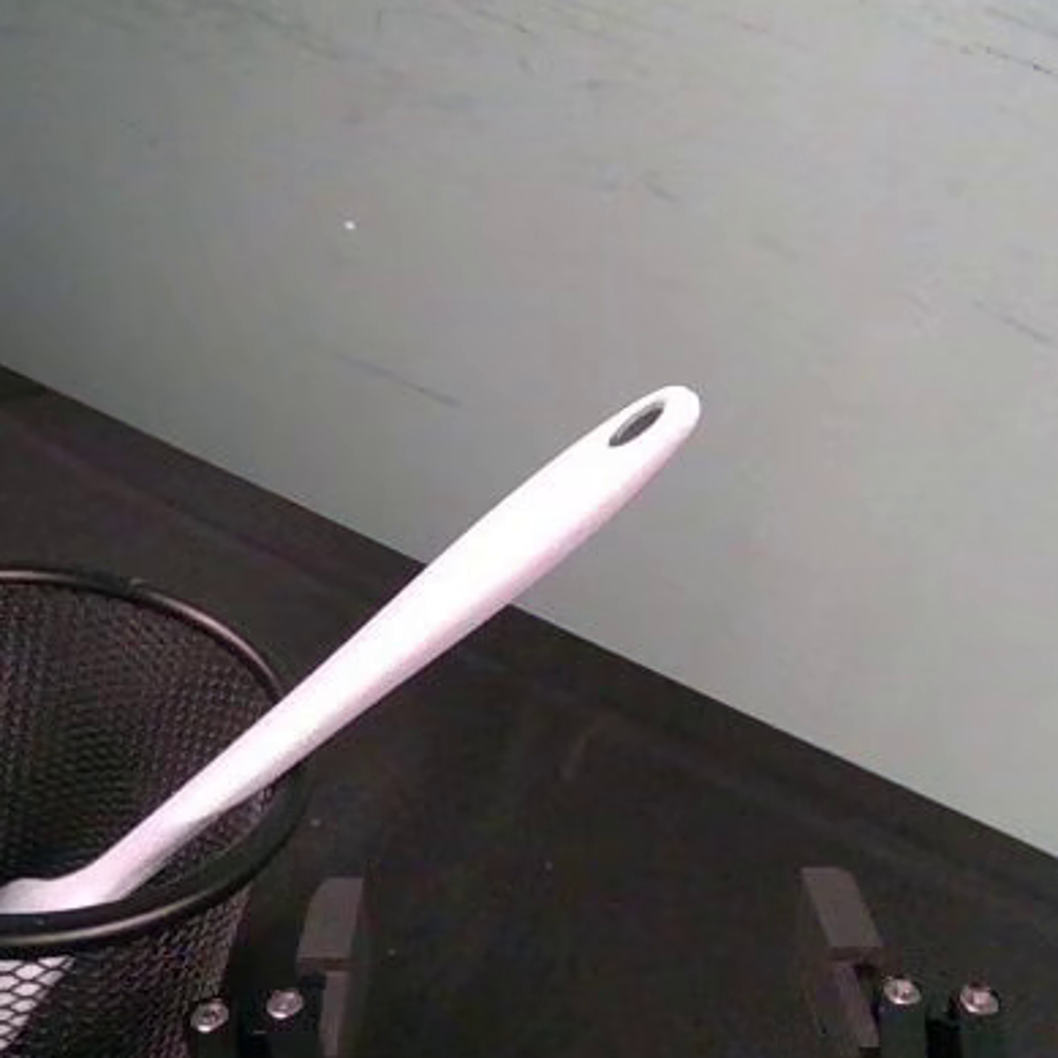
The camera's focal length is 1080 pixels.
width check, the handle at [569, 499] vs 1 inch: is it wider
no
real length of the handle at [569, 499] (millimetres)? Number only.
132
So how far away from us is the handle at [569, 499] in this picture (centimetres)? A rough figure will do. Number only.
17
